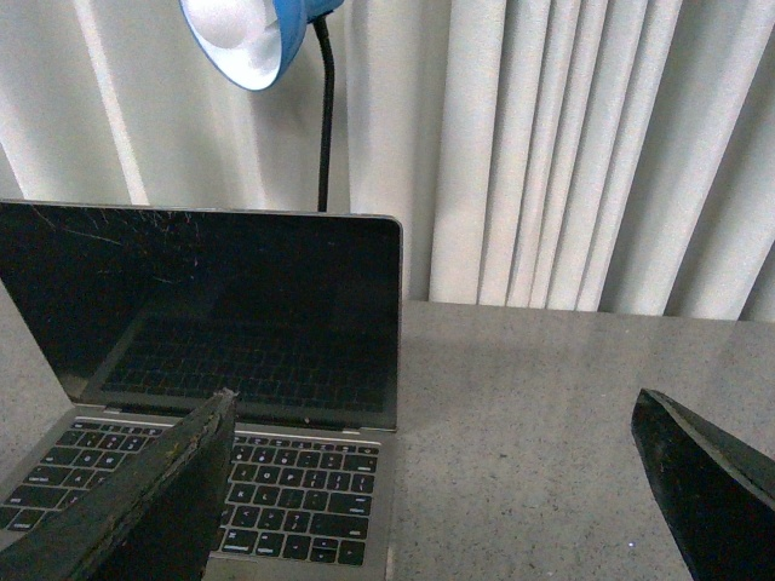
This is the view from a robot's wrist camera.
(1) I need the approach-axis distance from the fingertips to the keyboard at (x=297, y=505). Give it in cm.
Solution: 15.7 cm.
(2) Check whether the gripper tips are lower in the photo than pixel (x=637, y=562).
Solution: No.
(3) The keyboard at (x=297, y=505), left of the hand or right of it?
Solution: Left.
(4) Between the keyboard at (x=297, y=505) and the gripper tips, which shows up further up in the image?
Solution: The gripper tips.
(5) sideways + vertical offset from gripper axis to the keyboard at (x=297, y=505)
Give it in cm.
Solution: Left 7.7 cm, then down 24.5 cm.
